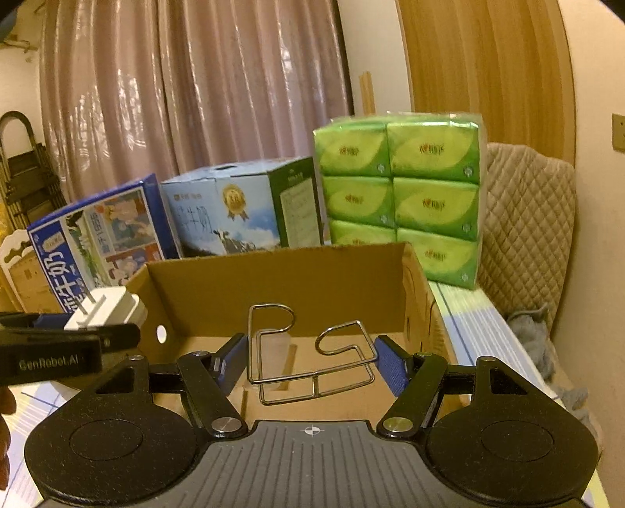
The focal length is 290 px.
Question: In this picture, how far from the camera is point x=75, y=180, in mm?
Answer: It's about 1301 mm away.

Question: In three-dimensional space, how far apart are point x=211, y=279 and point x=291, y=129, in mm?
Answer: Somewhere around 1079 mm.

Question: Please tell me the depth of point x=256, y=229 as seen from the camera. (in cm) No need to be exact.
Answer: About 42 cm from the camera.

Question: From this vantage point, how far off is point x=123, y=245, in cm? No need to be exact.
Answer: Approximately 43 cm.

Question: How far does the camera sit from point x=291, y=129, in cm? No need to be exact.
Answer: Depth: 121 cm.

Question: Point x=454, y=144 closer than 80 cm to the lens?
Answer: Yes.

